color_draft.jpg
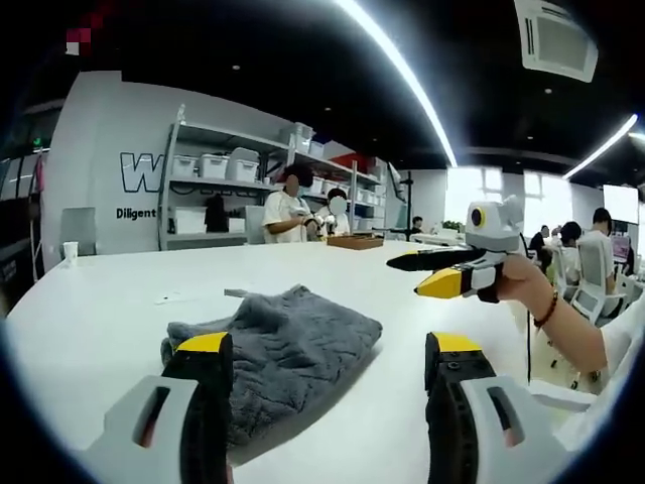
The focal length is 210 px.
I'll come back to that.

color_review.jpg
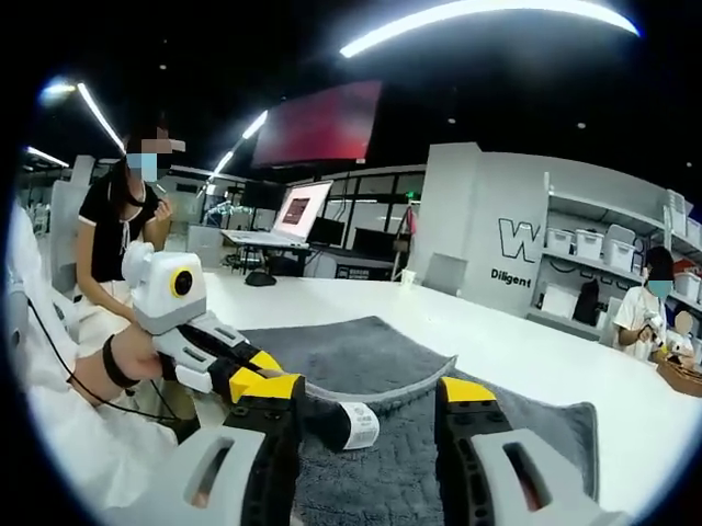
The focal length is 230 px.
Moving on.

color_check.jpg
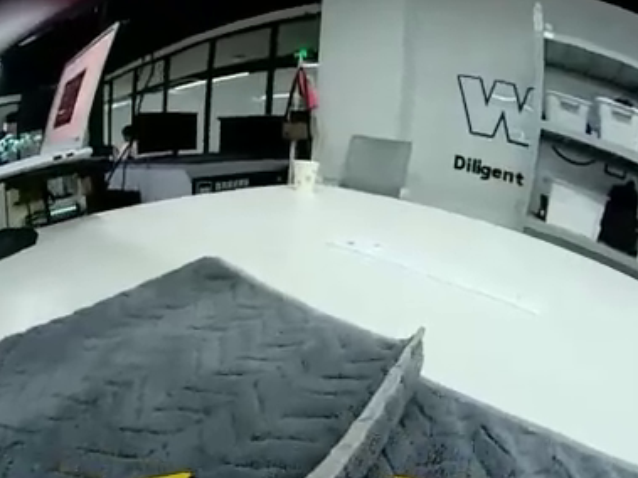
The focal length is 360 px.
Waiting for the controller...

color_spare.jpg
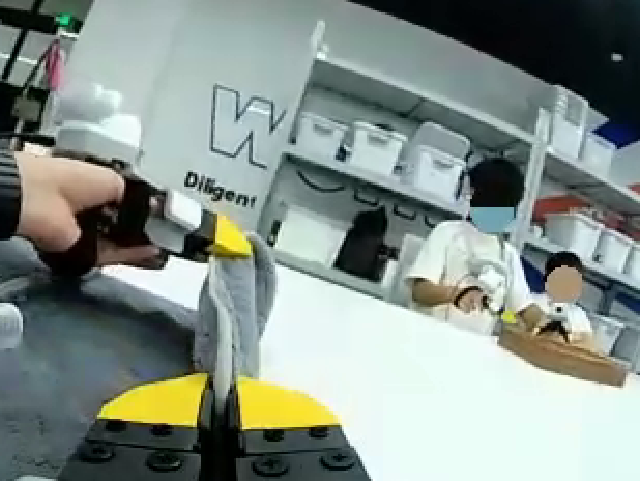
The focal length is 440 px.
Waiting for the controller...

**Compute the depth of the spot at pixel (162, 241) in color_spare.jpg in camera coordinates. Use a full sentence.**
The camera depth at the spot at pixel (162, 241) in color_spare.jpg is 31 centimetres.

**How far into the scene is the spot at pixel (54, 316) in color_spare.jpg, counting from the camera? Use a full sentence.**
The estimated depth of the spot at pixel (54, 316) in color_spare.jpg from the camera is 26 centimetres.

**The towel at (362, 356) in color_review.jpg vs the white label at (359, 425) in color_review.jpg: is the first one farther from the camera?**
yep

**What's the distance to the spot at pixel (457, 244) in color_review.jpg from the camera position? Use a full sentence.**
The range from the camera to the spot at pixel (457, 244) in color_review.jpg is 257 centimetres.

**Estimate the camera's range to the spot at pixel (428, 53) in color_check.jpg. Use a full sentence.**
The z-distance from the camera to the spot at pixel (428, 53) in color_check.jpg is 236 centimetres.

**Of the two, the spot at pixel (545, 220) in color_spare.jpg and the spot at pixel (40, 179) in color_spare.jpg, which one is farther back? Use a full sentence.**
Between the spot at pixel (40, 179) in color_spare.jpg and the spot at pixel (545, 220) in color_spare.jpg, the one that lies farther from the camera is the spot at pixel (545, 220) in color_spare.jpg.

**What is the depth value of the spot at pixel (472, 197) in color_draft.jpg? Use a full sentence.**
From where the picture was taken, the spot at pixel (472, 197) in color_draft.jpg is about 449 centimetres away.

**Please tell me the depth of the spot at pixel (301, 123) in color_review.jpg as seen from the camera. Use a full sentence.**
Seen from the camera, the spot at pixel (301, 123) in color_review.jpg lies at a depth of 76 centimetres.

